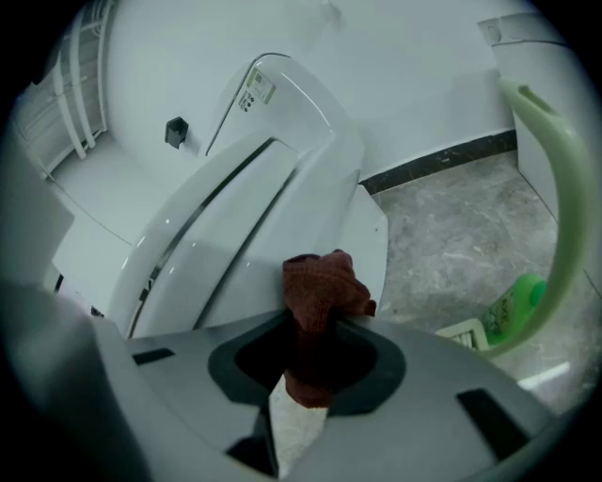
Where in the image do you see a crumpled dark red knitted cloth, and how far from the camera (in metres)? If something is missing from the image, reply "can't see it".
(322, 288), 0.088m
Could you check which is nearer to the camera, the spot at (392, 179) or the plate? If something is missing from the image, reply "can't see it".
can't see it
i need the depth for the spot at (393, 174)
About 0.560m
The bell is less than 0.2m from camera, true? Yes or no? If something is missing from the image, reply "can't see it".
can't see it
Is the spot at (386, 212) nearer to the camera than the spot at (424, 217), or the other way round?
The spot at (424, 217)
